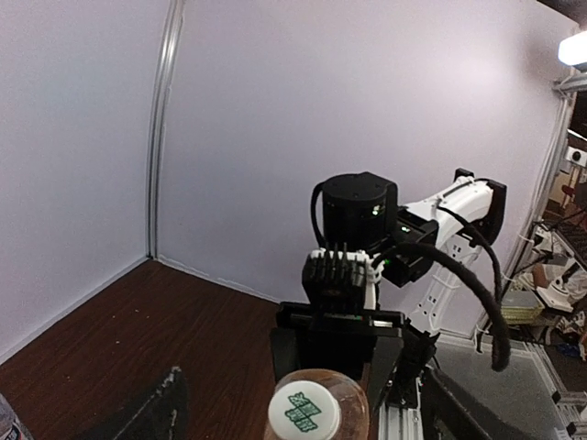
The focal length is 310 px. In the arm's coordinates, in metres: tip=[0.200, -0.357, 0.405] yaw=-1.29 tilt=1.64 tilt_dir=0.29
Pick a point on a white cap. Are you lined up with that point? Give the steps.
White cap: pixel (304, 412)
Going straight down, the gripper lands at: (294, 426)
Gap right in the picture ≈ 0.004 m
Gap up in the picture ≈ 0.006 m
Picture right, in the arm's axes = (cos(yaw), sin(yaw)) = (cos(-1.29), sin(-1.29)) = (0.277, -0.961)
Picture up, in the arm's axes = (-sin(yaw), cos(yaw)) = (0.961, 0.277)
Move = gap right × picture right + gap up × picture up = 0.004 × (0.277, -0.961) + 0.006 × (0.961, 0.277) = (0.007, -0.002) m
Goal = tip + move = (0.200, -0.357) + (0.007, -0.002) = (0.207, -0.359) m
Length of the move = √(0.007² + (-0.002)²) = 0.007 m
Lined up (within 0.02 m)? 0.007 < 0.02, so yes
